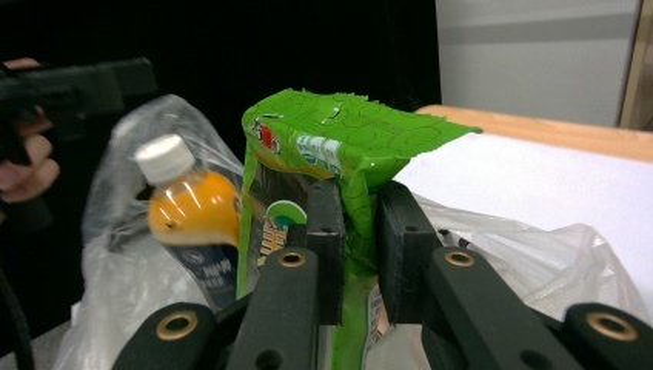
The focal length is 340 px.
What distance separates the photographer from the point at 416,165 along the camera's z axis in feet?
1.356

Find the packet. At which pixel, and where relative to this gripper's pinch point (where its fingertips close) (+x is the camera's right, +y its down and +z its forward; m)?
[347, 154], offset (-0.003, -0.017, -0.017)

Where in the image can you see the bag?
(131,255)

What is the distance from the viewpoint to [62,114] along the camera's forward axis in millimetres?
185

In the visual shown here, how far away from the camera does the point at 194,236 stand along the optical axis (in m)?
0.211

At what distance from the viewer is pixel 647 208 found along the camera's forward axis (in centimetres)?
26.6

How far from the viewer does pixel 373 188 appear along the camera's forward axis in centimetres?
9.8

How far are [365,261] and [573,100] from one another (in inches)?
58.23

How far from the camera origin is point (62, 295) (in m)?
1.108

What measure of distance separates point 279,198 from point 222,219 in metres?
0.082

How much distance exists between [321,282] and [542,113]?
5.104ft

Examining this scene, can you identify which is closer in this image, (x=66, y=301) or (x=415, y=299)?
(x=415, y=299)

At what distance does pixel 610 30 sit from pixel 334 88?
951 mm

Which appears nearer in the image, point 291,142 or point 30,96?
point 291,142

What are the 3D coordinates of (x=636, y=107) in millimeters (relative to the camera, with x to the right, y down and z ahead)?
(1073, -270, 1142)

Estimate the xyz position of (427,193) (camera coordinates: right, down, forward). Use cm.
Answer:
(11.1, 0.8, 36.2)

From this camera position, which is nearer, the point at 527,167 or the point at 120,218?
the point at 120,218

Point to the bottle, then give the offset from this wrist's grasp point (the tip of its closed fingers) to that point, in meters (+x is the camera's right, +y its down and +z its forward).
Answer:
(188,208), offset (-0.094, 0.006, 0.096)

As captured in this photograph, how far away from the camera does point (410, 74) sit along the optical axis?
1.439 meters

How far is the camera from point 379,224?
9.4 centimetres
